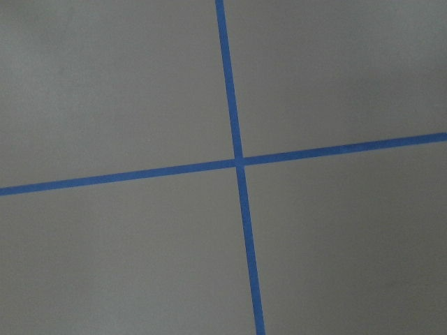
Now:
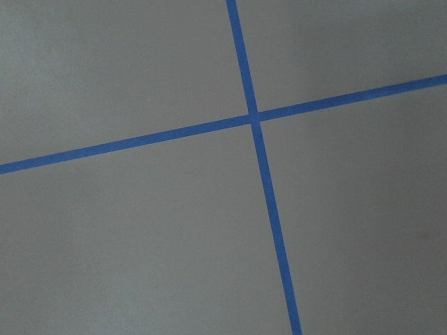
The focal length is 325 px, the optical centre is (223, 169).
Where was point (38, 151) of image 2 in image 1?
[50, 176]
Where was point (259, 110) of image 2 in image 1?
[244, 156]
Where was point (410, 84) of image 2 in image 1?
[383, 142]
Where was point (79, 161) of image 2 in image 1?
[84, 188]
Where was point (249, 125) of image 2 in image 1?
[234, 168]
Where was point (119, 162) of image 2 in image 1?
[118, 192]
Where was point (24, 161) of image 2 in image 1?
[37, 184]
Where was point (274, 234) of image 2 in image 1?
[250, 270]
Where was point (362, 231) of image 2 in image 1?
[332, 274]
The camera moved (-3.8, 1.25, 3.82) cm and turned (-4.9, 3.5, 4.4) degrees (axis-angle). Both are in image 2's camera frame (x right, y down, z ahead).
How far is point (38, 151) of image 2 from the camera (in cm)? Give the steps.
Same point in image 1: (50, 176)
Lens distortion: small
Without the rotation = (50, 176) rotated by (4.9, -3.5, -4.4) degrees = (24, 162)
Shift in x = 24 - 38 = -14 px
Pixels from centre = 24 - 223 = -199 px
Depth = (focal length * move right - pixels from centre * move ahead) / shift = (325 * (-3.8) - (-199) * 3.82) / (-14) = (-1235 - (-760.18)) / (-14) = -474.82 / (-14) = 33.9 cm
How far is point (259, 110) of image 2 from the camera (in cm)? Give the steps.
Same point in image 1: (244, 156)
Lens distortion: small
Without the rotation = (244, 156) rotated by (4.9, -3.5, -4.4) degrees = (222, 127)
Shift in x = 222 - 259 = -37 px
Pixels from centre = 222 - 223 = -1 px
Depth = (focal length * move right - pixels from centre * move ahead) / shift = (325 * (-3.8) - (-1) * 3.82) / (-37) = (-1235 - (-3.82)) / (-37) = -1231.18 / (-37) = 33.3 cm
